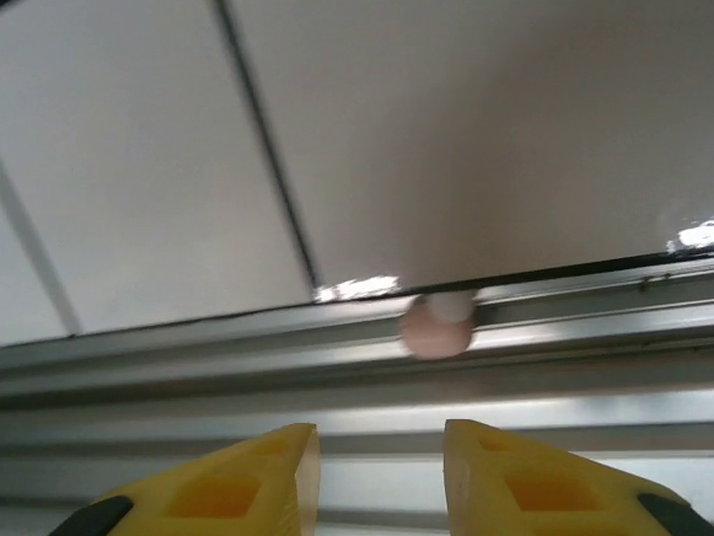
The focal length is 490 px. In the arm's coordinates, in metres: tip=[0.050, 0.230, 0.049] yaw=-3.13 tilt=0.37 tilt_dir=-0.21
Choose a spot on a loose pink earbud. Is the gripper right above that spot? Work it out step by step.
Loose pink earbud: at (439, 326)
Spot straight below the gripper: (435, 341)
Offset right in the image ≈ 0.001 m
Offset up in the image ≈ 0.005 m
Image right, in the arm's axes = (cos(yaw), sin(yaw)) = (cos(-3.13), sin(-3.13)) = (-1.000, -0.012)
Image up, in the arm's axes = (-sin(yaw), cos(yaw)) = (0.012, -1.000)
Move = offset right × image right + offset up × image up = 0.001 × (-1.000, -0.012) + 0.005 × (0.012, -1.000) = (-0.001, -0.005) m
Target = tip + move = (0.050, 0.230) + (-0.001, -0.005) = (0.049, 0.225) m
Distance to move = √((-0.001)² + (-0.005)²) = 0.005 m
Lined up (within 0.02 m)? 0.005 < 0.02, so yes
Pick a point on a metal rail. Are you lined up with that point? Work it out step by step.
Metal rail: at (164, 374)
Spot straight below the gripper: (435, 341)
Offset right in the image ≈ -0.105 m
Offset up in the image ≈ -0.038 m
Image right, in the arm's axes = (cos(yaw), sin(yaw)) = (cos(-3.13), sin(-3.13)) = (-1.000, -0.012)
Image up, in the arm's axes = (-sin(yaw), cos(yaw)) = (0.012, -1.000)
Move = offset right × image right + offset up × image up = -0.105 × (-1.000, -0.012) + (-0.038) × (0.012, -1.000) = (0.105, 0.039) m
Target = tip + move = (0.050, 0.230) + (0.105, 0.039) = (0.155, 0.269) m
Distance to move = √(0.105² + 0.039²) = 0.112 m
Lined up (within 0.02 m)? 0.112 ≥ 0.02, so no
